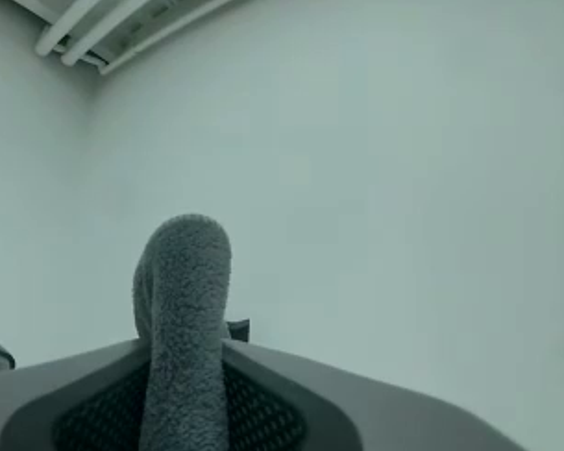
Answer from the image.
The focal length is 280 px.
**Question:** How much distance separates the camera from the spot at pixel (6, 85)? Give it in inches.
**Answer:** roughly 36.8 inches

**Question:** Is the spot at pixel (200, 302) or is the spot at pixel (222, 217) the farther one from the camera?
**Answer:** the spot at pixel (222, 217)

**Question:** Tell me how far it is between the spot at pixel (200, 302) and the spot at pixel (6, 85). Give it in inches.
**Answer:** roughly 73.5 inches

